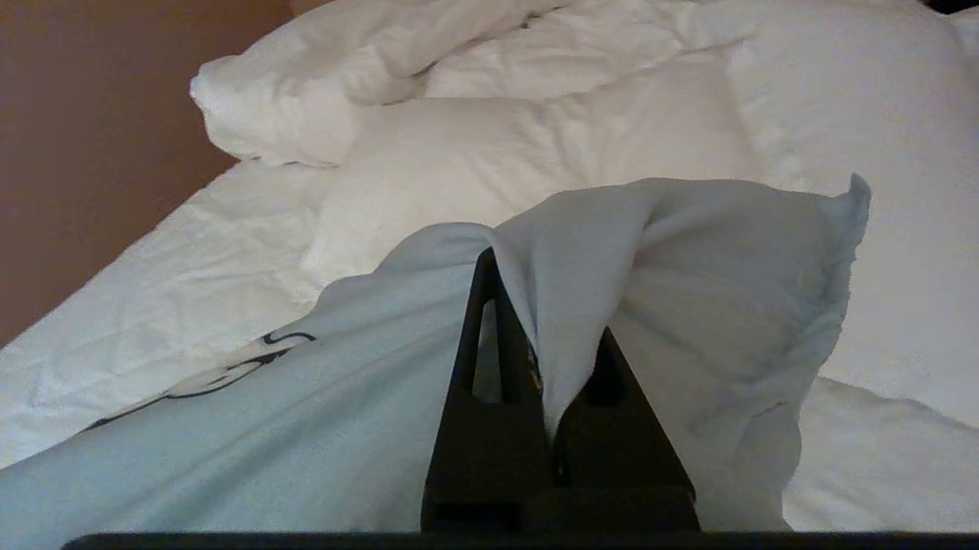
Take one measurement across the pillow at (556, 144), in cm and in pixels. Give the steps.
Actual span ≈ 67.4 cm
Opposite edges: (324, 202), (730, 102)
Apparent span = √((730 - 324)² + (202 - 102)²) = 418 px
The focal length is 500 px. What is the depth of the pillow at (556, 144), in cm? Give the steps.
Depth = focal length × actual span / apparent span = 500 × 67.4 / 418 = 80.6 cm
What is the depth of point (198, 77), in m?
1.051
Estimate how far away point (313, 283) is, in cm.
85.0
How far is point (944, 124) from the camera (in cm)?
61.8
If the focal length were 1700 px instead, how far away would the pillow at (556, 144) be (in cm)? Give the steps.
Depth = focal length × actual span / apparent span = 1700 × 67.4 / 418 = 274.1 cm
